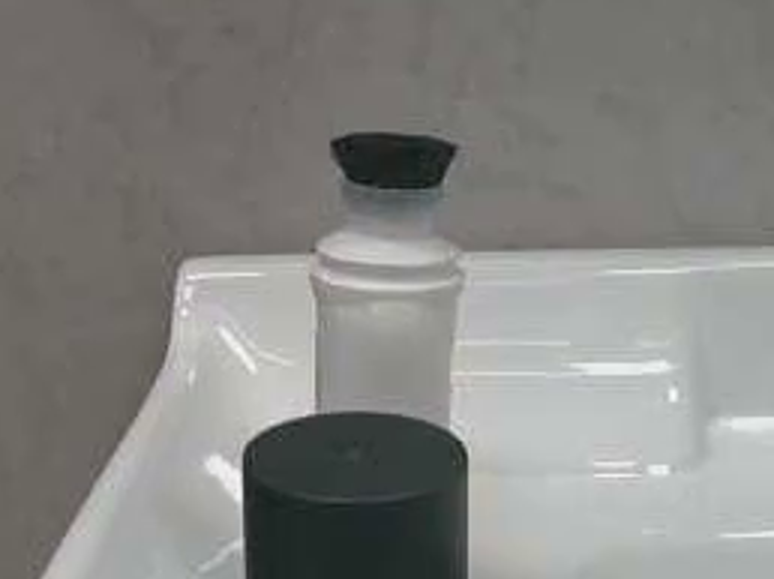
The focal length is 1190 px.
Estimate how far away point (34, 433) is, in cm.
56.0
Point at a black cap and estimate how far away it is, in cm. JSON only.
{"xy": [388, 163], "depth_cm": 29.0}
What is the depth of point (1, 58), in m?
0.504
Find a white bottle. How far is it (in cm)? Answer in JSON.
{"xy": [388, 277], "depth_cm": 28.7}
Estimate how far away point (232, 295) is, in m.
0.498
